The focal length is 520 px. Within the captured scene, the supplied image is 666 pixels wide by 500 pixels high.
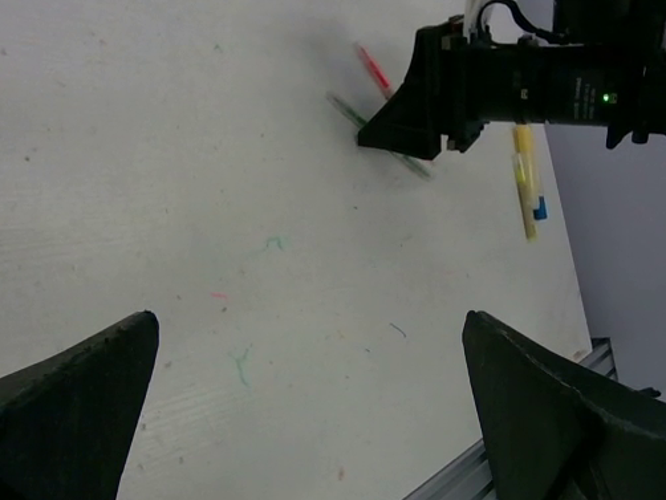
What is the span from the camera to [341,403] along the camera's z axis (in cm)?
40.4

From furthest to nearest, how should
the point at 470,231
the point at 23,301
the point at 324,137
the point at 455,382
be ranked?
the point at 470,231, the point at 455,382, the point at 324,137, the point at 23,301

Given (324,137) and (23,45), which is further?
(324,137)

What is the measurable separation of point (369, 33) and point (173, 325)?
345 millimetres

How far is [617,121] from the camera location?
34.2 centimetres

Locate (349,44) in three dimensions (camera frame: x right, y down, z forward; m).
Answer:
(0.016, -0.193, 0.477)

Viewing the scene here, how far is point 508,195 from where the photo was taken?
656 millimetres

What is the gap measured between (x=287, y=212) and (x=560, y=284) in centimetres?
49.7

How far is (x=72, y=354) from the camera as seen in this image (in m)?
0.107

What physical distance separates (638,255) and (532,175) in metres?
0.223

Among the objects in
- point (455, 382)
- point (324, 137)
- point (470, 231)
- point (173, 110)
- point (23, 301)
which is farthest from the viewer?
point (470, 231)

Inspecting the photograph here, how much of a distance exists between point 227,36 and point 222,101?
0.054 metres

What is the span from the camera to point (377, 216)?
46.8cm

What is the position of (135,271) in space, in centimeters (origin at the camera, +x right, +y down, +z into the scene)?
(-11.5, 1.2, 30.6)

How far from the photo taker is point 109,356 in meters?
0.116

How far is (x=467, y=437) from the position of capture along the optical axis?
514 mm

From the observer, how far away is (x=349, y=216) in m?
0.441

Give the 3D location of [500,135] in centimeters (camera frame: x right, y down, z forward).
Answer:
(22.0, -15.0, 66.7)

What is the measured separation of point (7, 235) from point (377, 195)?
0.972 feet

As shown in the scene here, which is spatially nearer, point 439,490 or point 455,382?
point 439,490

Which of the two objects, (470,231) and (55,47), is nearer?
(55,47)

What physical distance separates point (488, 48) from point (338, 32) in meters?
0.152

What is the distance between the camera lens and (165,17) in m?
0.343
